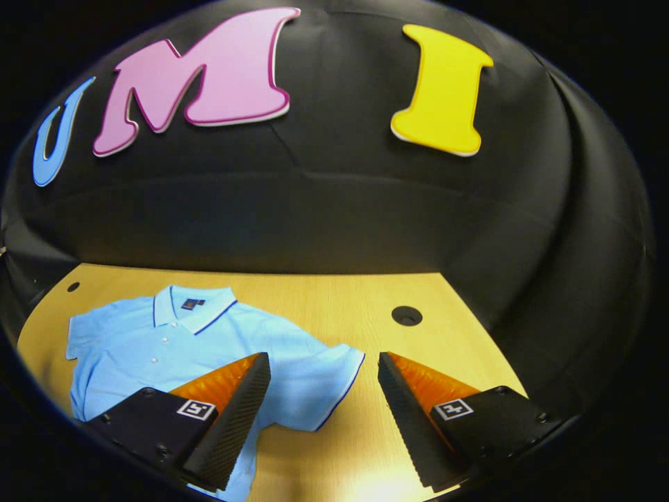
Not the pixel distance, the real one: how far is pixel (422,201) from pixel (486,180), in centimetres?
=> 14.7 centimetres
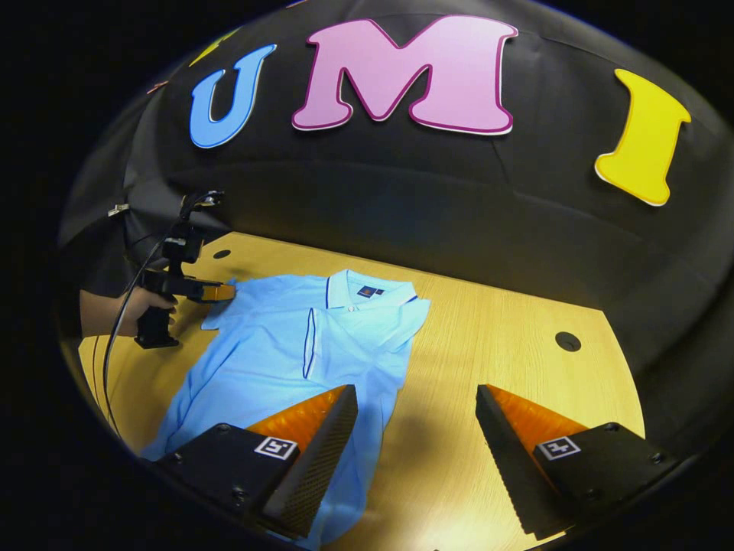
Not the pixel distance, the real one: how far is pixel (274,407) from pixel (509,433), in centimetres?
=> 24.9 centimetres
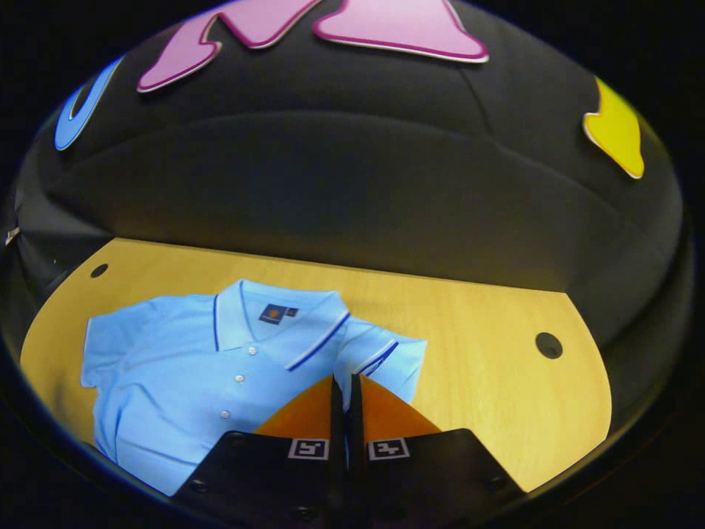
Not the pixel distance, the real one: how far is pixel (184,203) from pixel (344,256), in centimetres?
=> 25.3 centimetres
